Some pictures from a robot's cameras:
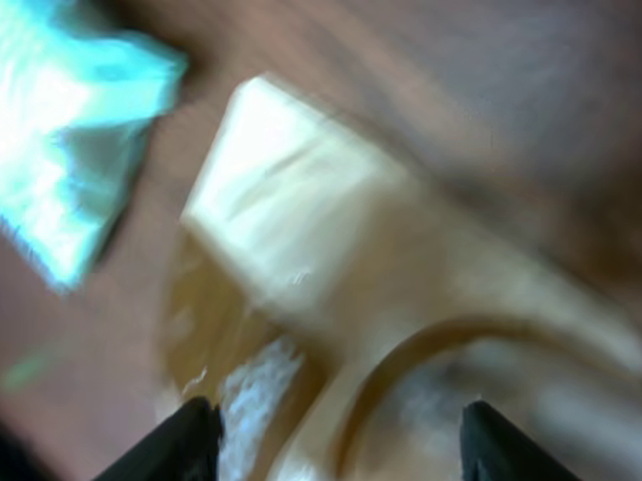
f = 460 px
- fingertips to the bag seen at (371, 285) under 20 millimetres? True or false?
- False.
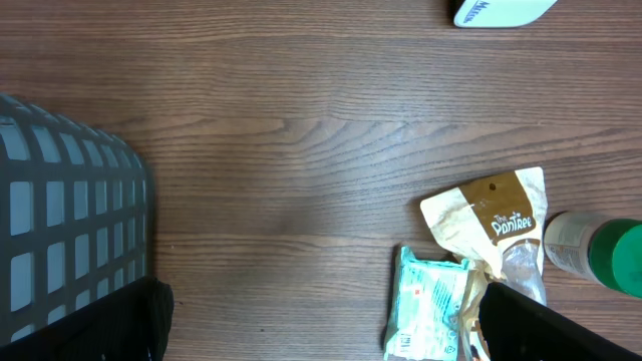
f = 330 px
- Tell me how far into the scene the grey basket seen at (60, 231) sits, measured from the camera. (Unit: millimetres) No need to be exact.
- Roughly 183 millimetres.
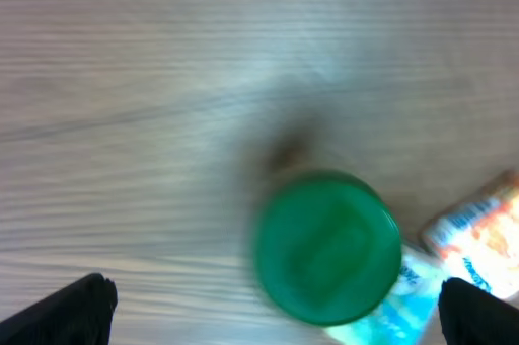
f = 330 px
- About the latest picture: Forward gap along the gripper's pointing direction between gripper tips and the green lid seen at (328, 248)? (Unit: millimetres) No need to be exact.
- Roughly 35 millimetres.
